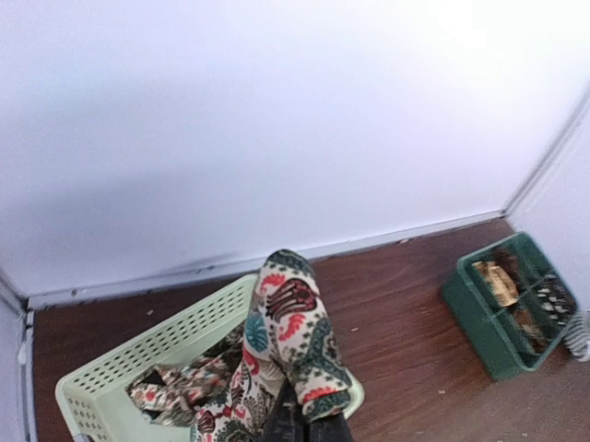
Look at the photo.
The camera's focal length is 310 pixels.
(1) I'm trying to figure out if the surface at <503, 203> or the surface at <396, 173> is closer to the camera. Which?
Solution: surface at <396, 173>
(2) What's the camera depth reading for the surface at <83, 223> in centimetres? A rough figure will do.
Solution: 33
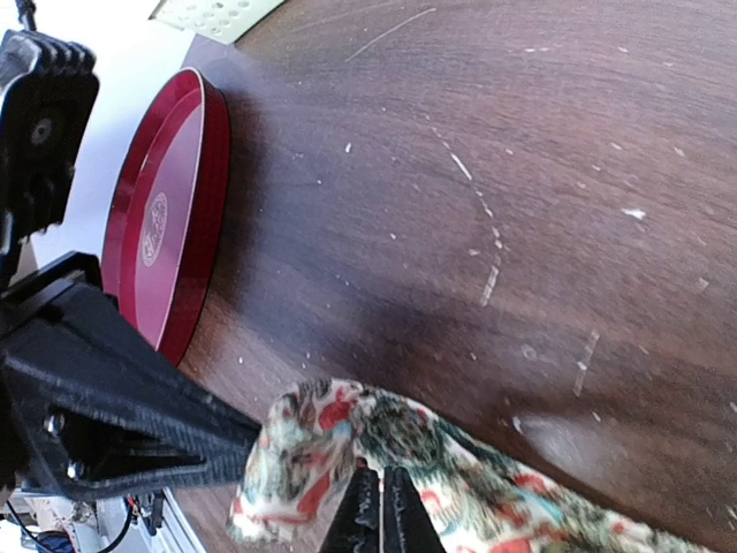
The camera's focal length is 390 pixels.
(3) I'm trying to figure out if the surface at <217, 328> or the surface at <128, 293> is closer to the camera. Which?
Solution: surface at <217, 328>
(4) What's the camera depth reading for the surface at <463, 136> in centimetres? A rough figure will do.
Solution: 13
